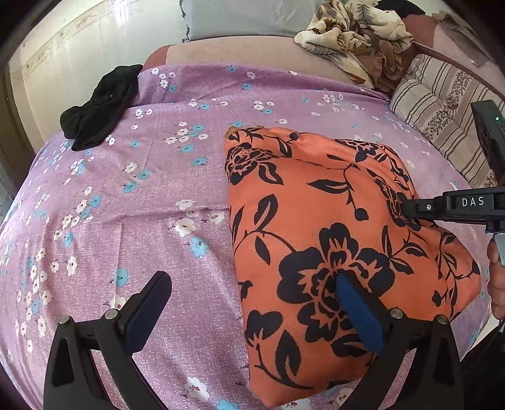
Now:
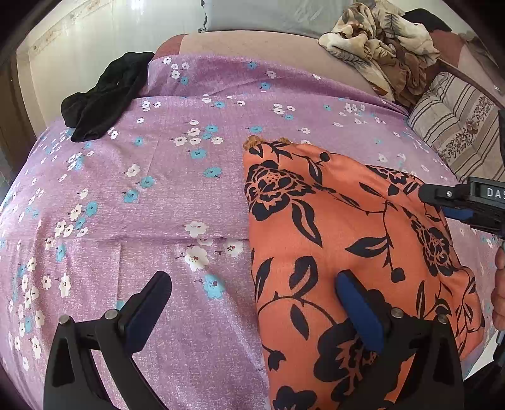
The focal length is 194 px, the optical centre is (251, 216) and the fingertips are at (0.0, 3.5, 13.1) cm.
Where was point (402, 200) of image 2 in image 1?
[368, 164]
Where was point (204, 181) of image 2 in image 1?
[192, 169]
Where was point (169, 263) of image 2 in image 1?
[162, 233]
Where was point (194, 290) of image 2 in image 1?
[183, 252]
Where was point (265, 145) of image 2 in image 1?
[241, 132]
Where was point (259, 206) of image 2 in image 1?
[235, 175]
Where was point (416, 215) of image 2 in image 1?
[382, 176]
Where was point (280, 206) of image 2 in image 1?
[250, 170]
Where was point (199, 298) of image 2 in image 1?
[187, 258]
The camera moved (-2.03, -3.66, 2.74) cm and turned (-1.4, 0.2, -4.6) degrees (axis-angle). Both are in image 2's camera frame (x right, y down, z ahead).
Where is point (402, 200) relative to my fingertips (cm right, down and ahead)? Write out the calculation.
In image 1: (368, 164)
Lens distortion: too large to triangulate
Depth by eye: about 16.1 cm
Right of the camera: about 16.2 cm
Down from the camera: about -1.8 cm
Offset = (right, down, depth) - fingertips = (16.2, -1.8, 16.1) - (0.0, 3.5, 13.1) = (16.2, -5.3, 3.0) cm
Between the fingers? no
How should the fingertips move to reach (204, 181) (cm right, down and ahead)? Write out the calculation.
In image 1: (192, 169)
Lens distortion: too large to triangulate
Depth by eye: about 22.4 cm
Right of the camera: about -5.7 cm
Down from the camera: about -4.2 cm
Offset = (right, down, depth) - fingertips = (-5.7, -4.2, 22.4) - (0.0, 3.5, 13.1) = (-5.7, -7.7, 9.3) cm
Between the fingers? no
